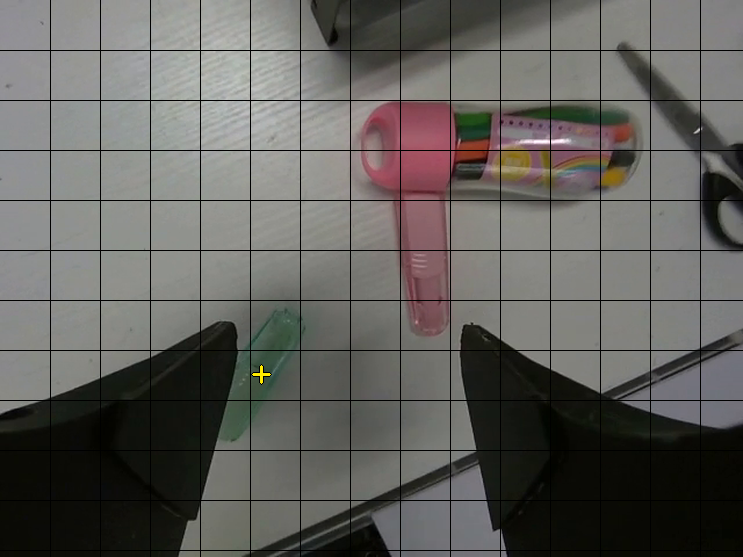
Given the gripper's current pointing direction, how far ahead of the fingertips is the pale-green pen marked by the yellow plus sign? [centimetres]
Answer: roughly 3.9 cm
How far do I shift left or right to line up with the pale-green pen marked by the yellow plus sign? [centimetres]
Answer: left 5.1 cm
